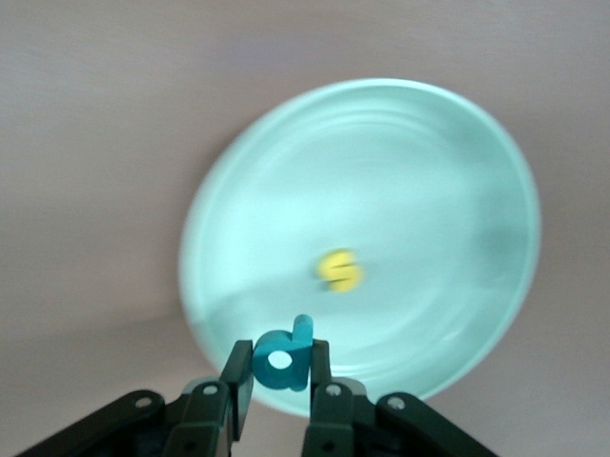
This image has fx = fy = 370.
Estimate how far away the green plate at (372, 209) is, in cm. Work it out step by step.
Real span ≈ 20.1 cm
Opposite edges: (194, 200), (534, 269)
Apparent span = sqrt((534 - 194)^2 + (269 - 200)^2) = 347 px
Depth = focal length * real span / apparent span = 370 * 20.1 / 347 = 21.4 cm
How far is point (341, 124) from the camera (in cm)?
19.3
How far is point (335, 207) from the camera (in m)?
0.210
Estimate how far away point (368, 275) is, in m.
0.227
